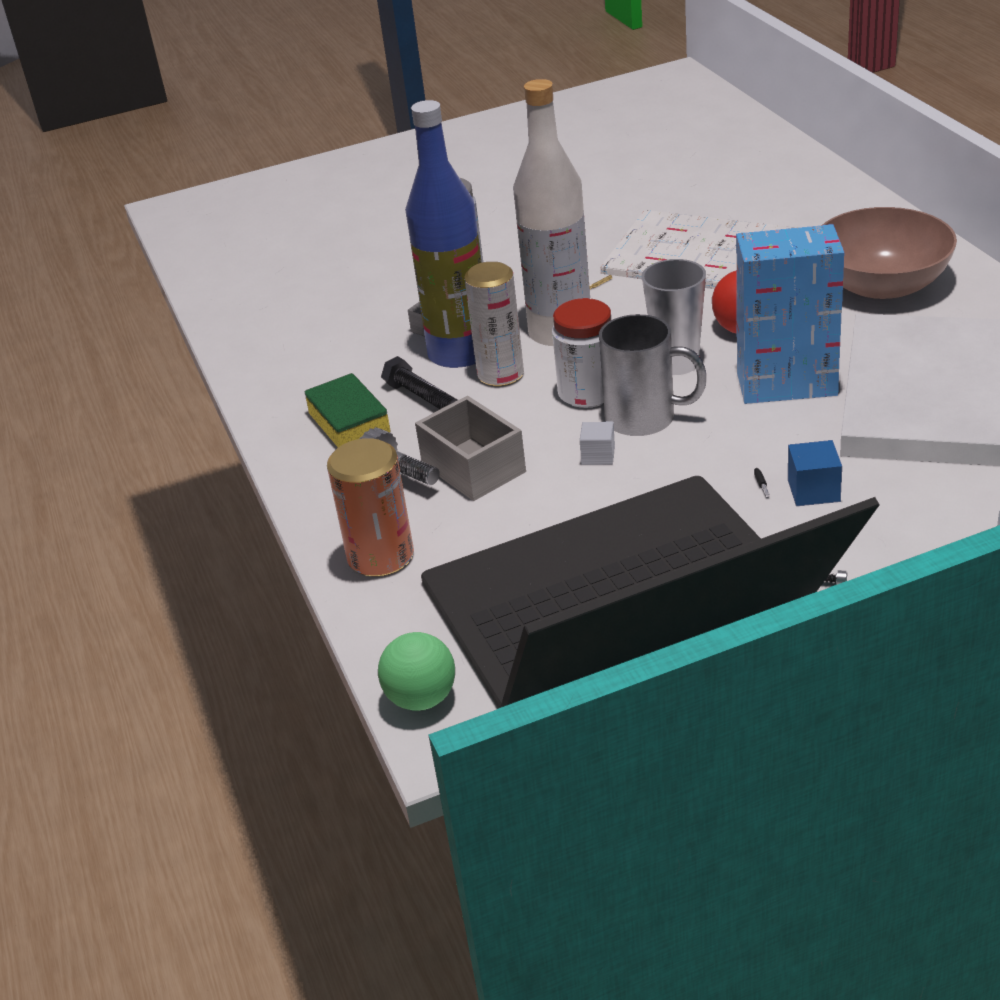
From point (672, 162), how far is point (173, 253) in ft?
2.290

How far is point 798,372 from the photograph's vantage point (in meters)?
1.569

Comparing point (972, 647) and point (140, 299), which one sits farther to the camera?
point (140, 299)

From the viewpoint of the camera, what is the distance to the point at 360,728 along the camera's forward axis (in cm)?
222.9

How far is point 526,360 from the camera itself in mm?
1707

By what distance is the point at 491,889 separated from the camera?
969mm

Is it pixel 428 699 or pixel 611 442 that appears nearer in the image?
pixel 428 699

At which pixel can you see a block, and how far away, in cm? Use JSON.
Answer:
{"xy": [814, 473], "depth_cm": 142.5}

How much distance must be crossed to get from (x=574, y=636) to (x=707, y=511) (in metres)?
0.341

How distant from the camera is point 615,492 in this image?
1496mm

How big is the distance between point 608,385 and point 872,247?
0.457m

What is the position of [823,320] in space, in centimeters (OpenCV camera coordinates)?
(33.3, -18.5, 153.0)

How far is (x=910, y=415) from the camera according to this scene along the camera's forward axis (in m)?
1.502

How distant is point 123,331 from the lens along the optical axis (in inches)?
127.89

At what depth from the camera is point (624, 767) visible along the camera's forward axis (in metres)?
0.953

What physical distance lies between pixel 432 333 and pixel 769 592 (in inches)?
23.31

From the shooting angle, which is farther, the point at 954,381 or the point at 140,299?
the point at 140,299

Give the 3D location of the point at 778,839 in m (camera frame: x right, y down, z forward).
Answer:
(0.199, 0.243, 1.062)

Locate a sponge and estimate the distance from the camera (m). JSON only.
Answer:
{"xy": [346, 409], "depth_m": 1.608}
